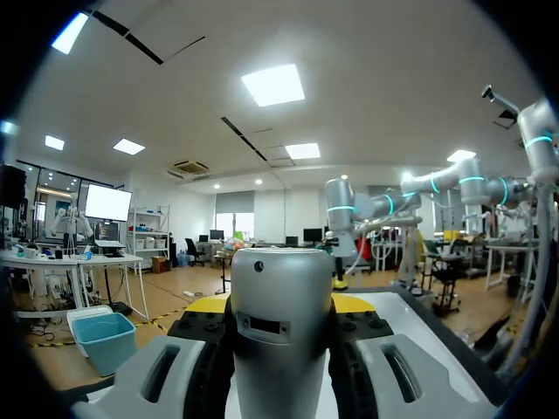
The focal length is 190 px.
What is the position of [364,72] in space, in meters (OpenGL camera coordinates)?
(0.861, 1.531, -1.386)

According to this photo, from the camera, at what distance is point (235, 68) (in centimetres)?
139.8

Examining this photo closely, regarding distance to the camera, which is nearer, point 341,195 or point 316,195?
point 341,195

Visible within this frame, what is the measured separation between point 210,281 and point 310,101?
3.69 meters

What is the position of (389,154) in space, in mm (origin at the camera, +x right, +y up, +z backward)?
(2195, 1280, -3262)

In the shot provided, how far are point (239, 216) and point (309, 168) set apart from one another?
109.41 inches

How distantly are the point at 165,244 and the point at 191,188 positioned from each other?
198.3 cm

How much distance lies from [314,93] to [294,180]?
10.325ft

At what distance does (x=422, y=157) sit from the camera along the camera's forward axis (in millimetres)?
3100

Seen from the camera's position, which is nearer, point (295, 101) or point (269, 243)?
point (295, 101)

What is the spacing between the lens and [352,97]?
1.83m

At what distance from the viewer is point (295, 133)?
2.82 metres

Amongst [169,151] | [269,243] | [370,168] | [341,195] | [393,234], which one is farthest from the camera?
[269,243]

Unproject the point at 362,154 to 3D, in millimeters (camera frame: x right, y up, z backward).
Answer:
(1644, 1276, -3455)

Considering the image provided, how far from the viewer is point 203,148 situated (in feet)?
10.27

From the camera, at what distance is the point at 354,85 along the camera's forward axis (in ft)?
5.34

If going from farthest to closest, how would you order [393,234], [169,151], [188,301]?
[393,234] > [169,151] > [188,301]

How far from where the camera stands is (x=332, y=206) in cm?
65.1

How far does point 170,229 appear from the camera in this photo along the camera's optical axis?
4641mm

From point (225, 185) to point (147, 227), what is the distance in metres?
2.60

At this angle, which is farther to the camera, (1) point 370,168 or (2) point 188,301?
(1) point 370,168

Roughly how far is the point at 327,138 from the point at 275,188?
288.5cm

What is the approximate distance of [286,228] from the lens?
541.5 centimetres
